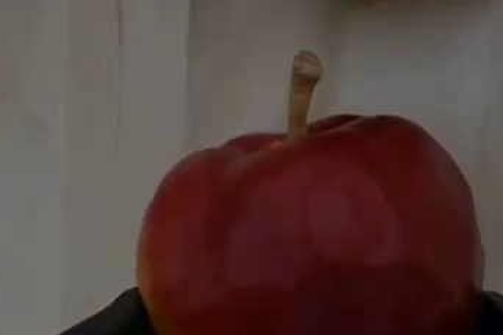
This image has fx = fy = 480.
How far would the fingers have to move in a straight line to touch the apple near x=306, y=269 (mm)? ~34mm
